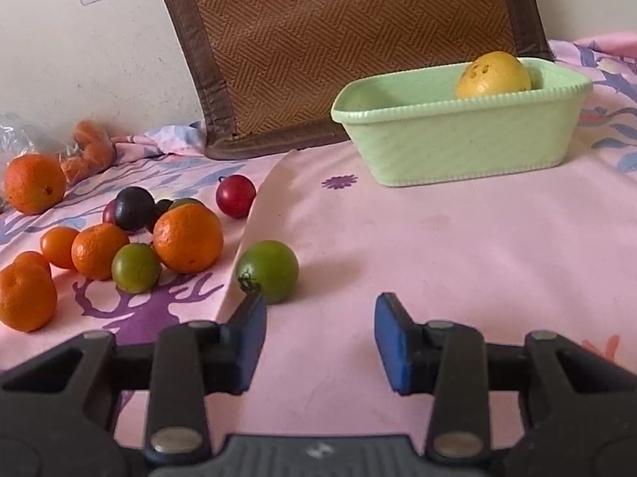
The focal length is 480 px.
> Which direction, left or right in the image, do you nudge the yellow fruit at (496, 74) to move it farther from the large orange at (187, 232)?
right
> Suppose two grippers wait at opposite side edges of the image. Which one, right or left, has the shorter reach to the yellow fruit at (496, 74)?
right
